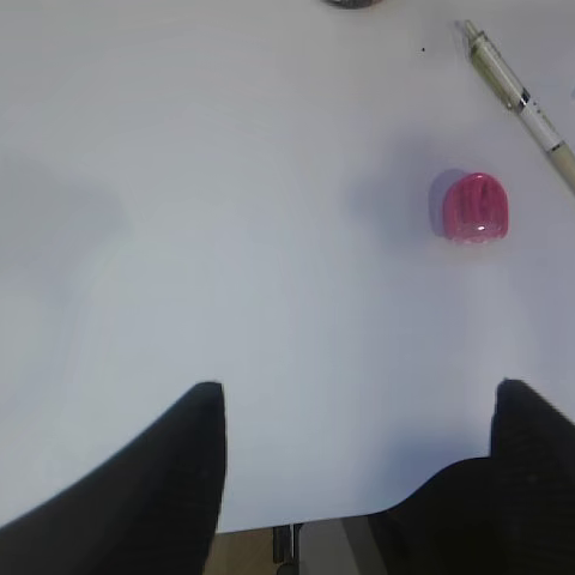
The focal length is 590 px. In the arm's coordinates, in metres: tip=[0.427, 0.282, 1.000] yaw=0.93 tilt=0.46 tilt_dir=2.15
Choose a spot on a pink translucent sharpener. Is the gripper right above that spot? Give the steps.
Pink translucent sharpener: pixel (477, 210)
Spot straight below the gripper: (289, 346)
Gap right in the image ~ 0.108 m
Gap up in the image ~ 0.081 m
Image right, in the arm's axes = (cos(yaw), sin(yaw)) = (cos(0.93), sin(0.93)) = (0.598, 0.802)
Image up, in the arm's axes = (-sin(yaw), cos(yaw)) = (-0.802, 0.598)
Move = gap right * image right + gap up * image up = 0.108 * (0.598, 0.802) + 0.081 * (-0.802, 0.598) = (0.000, 0.135) m
New position = tip + move = (0.427, 0.282) + (0.000, 0.135) = (0.427, 0.417) m
Length of the move = sqrt(0.000**2 + 0.135**2) = 0.135 m
Lined up (within 0.02 m)? 0.135 >= 0.02, so no
